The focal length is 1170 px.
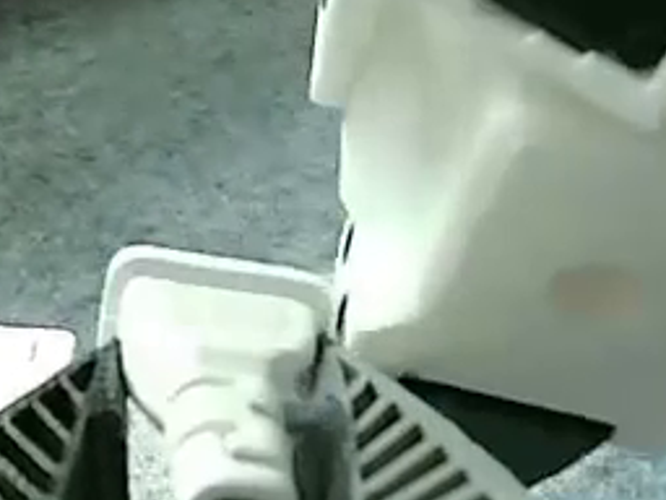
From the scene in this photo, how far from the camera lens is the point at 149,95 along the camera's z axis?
379mm

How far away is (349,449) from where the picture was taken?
4.32 inches

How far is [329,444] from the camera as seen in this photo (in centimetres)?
11.7

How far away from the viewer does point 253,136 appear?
36.2 cm

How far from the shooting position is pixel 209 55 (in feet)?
1.31

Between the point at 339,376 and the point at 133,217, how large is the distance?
21.7cm

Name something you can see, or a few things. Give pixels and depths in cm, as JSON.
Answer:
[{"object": "plug", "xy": [217, 454], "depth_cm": 11.4}]

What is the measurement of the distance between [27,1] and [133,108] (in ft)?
0.29

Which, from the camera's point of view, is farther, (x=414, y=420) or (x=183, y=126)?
(x=183, y=126)

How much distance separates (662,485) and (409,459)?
173 mm

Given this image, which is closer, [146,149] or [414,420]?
[414,420]

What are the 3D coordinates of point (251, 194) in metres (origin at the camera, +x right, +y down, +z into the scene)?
(-0.024, -0.016, 0.338)

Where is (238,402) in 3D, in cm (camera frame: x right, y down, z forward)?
(-0.9, 1.5, 11.7)

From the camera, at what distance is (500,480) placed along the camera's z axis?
0.344 feet

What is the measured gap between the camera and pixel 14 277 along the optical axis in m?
0.31

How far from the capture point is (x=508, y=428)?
142 mm
